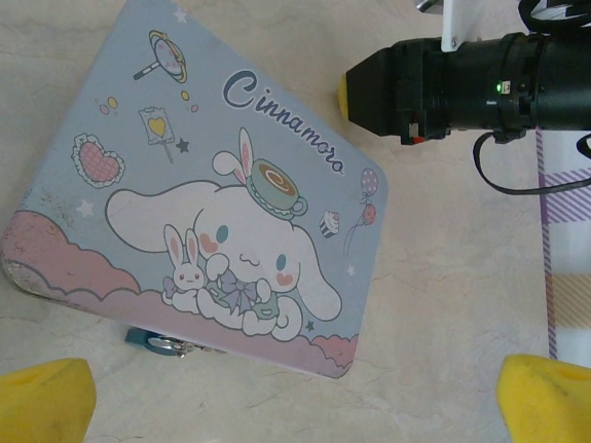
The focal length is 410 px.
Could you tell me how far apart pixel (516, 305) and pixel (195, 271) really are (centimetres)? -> Estimated: 52.7 cm.
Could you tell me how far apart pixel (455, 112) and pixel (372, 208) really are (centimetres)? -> Estimated: 8.8 cm.
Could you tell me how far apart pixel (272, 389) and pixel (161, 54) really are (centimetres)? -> Estimated: 21.8 cm.
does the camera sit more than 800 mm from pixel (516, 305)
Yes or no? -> No.
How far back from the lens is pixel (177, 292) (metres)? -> Maybe 0.160 m.
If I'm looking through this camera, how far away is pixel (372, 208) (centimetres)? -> I'd say 24.4 cm.
